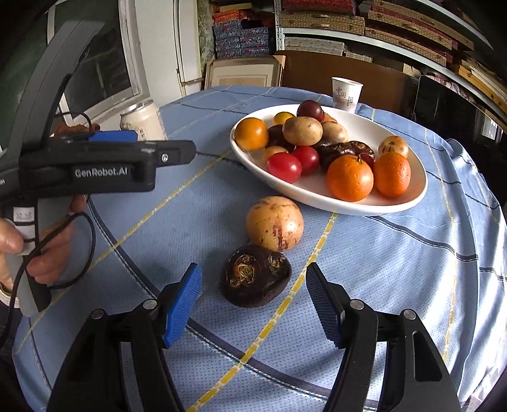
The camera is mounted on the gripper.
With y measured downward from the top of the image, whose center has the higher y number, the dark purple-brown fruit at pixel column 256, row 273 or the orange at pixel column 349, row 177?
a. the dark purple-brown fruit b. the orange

a.

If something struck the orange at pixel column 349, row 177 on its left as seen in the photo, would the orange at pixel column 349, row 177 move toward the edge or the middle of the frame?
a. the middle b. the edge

b.

